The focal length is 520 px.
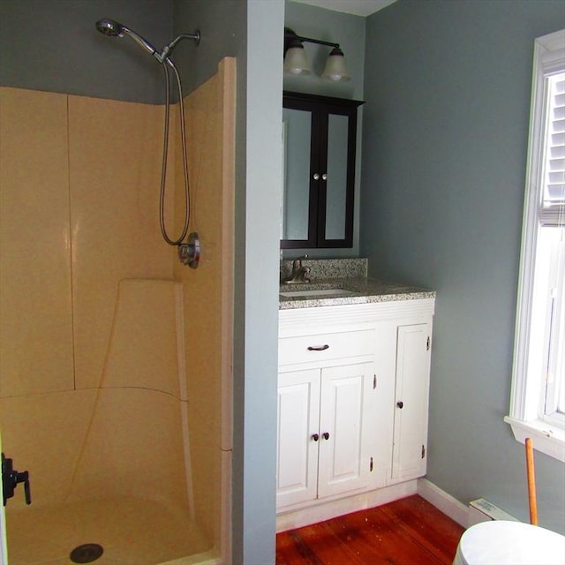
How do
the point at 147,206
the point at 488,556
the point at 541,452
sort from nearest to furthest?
the point at 488,556 → the point at 541,452 → the point at 147,206

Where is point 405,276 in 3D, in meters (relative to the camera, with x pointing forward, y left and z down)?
(2.56, -0.61, -0.03)

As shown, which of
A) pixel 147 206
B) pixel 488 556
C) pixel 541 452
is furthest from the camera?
pixel 147 206

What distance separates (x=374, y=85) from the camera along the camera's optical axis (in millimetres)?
2715

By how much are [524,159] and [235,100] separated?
1103 mm

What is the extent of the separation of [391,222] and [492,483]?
4.20 ft

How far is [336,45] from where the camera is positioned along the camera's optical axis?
8.66 ft

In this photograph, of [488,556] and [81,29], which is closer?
[488,556]

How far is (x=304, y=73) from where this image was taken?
258 cm

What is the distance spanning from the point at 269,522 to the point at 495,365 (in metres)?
1.08

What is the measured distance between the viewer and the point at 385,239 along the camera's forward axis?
2691 millimetres

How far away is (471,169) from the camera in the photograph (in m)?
2.14

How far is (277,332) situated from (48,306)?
3.41 feet

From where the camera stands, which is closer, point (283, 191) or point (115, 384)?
point (115, 384)

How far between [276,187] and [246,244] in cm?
19

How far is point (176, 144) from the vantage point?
2201 mm

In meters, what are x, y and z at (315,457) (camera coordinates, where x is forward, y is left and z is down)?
(2.12, -0.14, 0.72)

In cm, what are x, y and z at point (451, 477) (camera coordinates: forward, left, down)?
(229, -75, 86)

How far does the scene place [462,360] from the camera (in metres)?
2.23

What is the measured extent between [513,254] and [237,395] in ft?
3.86

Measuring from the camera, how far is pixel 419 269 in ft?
8.07

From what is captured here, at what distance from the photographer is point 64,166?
207 centimetres

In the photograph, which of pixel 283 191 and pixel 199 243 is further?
pixel 283 191
